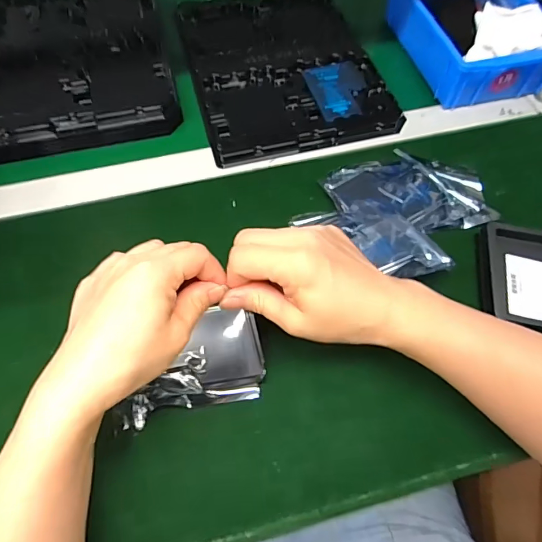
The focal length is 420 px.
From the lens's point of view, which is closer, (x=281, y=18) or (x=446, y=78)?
(x=446, y=78)

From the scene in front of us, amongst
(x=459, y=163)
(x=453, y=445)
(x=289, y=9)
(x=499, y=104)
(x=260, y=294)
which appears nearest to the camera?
(x=260, y=294)

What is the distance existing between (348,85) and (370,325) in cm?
33.8

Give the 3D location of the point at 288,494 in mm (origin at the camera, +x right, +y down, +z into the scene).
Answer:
(11, 151, 300)

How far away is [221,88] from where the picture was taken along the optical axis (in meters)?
0.482

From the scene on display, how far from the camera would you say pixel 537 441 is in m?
0.285

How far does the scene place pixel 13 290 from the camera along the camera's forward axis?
1.209 ft

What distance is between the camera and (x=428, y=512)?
0.519m

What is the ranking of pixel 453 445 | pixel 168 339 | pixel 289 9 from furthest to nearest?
pixel 289 9
pixel 453 445
pixel 168 339

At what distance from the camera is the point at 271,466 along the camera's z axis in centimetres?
30.6

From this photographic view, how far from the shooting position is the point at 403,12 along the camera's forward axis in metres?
0.500

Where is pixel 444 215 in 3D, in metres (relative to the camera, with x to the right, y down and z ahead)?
(0.165, -0.055, 0.405)

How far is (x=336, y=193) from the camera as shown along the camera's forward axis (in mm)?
406

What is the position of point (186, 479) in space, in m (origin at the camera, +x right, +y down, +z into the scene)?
(-0.059, 0.144, 0.303)

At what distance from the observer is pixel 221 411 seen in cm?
31.9

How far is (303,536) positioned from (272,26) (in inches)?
24.55

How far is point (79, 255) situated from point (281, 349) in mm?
212

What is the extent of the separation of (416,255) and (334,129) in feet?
0.569

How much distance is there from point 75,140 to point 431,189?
0.368 metres

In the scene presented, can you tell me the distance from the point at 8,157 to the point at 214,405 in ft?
1.091

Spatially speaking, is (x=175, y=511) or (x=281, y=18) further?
(x=281, y=18)

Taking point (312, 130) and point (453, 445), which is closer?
point (453, 445)

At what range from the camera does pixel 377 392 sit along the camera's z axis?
321mm
